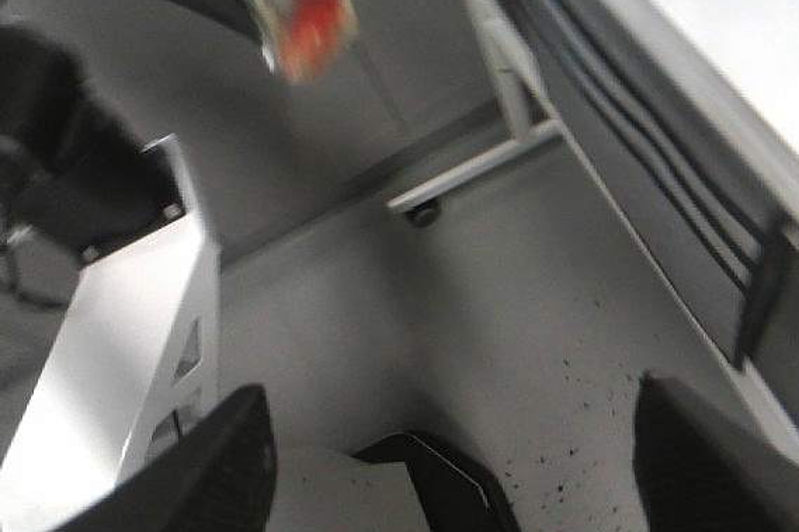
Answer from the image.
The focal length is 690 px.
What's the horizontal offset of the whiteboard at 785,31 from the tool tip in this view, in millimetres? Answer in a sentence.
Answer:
Taken left-right from the claw, the whiteboard at 785,31 is located 146 millimetres right.
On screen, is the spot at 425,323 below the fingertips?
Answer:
No.
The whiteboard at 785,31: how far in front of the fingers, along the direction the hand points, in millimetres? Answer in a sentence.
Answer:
Moving straight along its axis, the tool tip reaches the level of the whiteboard at 785,31 after 214 millimetres.
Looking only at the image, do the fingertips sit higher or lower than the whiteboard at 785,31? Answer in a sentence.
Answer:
In the image, the fingertips appear lower than the whiteboard at 785,31.
